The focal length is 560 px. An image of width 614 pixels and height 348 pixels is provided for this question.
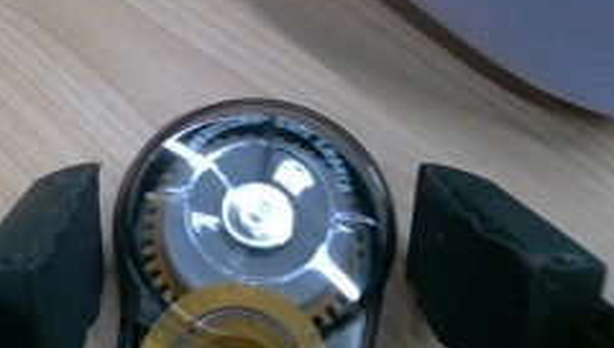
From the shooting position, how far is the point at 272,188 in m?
0.091

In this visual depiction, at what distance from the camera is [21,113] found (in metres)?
0.115

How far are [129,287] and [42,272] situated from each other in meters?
0.021

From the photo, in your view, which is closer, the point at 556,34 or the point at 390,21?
the point at 556,34

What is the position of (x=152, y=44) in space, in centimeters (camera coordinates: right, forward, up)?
(-3.7, 12.8, 3.1)

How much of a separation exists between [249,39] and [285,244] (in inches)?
2.47

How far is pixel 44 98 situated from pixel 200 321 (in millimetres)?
71

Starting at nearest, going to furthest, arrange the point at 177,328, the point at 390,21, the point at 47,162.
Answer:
1. the point at 177,328
2. the point at 47,162
3. the point at 390,21

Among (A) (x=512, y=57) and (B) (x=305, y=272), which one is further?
(A) (x=512, y=57)

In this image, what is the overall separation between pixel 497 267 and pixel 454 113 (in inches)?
2.37

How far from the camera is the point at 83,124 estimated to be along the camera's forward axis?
116 mm

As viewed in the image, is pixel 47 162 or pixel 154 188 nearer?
pixel 154 188

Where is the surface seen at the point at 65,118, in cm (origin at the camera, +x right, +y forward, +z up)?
(-5.3, 11.6, 1.2)

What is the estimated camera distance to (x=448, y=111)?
0.427 ft

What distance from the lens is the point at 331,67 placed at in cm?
13.1

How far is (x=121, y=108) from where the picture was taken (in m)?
0.119

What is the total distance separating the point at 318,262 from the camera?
8.9 centimetres

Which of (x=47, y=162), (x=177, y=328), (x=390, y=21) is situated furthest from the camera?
(x=390, y=21)

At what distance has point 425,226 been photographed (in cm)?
9.3

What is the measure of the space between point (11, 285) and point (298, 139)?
5.1 centimetres

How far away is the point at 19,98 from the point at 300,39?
0.220ft

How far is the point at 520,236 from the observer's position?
7.5 centimetres

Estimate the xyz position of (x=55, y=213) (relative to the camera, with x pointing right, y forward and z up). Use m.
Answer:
(-0.035, 0.072, -0.006)
